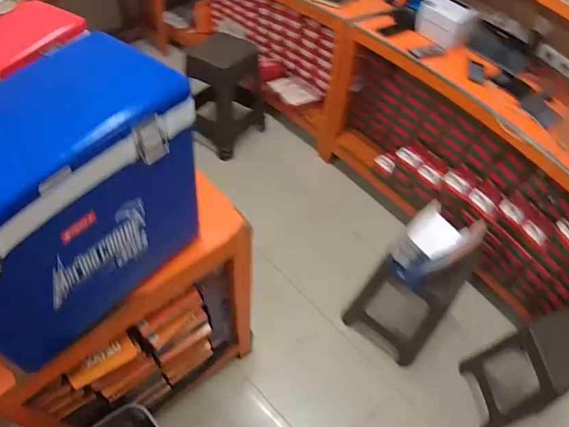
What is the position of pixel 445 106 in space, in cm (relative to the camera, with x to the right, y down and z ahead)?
(70.8, -48.6, 174.3)

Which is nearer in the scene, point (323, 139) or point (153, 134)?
point (153, 134)

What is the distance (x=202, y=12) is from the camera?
8.898 ft

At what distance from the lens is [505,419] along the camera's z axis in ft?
4.15

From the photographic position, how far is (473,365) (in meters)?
1.51

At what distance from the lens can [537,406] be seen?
119.9 centimetres

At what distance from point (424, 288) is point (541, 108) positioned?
86.9 centimetres

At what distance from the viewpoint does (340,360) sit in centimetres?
159.9

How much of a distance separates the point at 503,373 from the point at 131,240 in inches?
55.86

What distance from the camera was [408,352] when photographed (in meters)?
1.55

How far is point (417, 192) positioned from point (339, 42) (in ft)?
2.44

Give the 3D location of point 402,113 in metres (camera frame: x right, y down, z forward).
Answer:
(0.550, -0.474, 1.899)

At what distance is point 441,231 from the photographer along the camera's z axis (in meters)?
1.29

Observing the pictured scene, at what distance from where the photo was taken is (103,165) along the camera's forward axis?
54.3 centimetres

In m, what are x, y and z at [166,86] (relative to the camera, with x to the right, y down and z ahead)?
(-0.174, -0.190, 0.593)

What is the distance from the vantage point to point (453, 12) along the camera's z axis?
143.8cm

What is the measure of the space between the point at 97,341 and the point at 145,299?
0.14 meters

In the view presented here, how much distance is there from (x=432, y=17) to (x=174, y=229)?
1.38 meters

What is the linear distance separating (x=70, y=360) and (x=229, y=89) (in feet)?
5.02
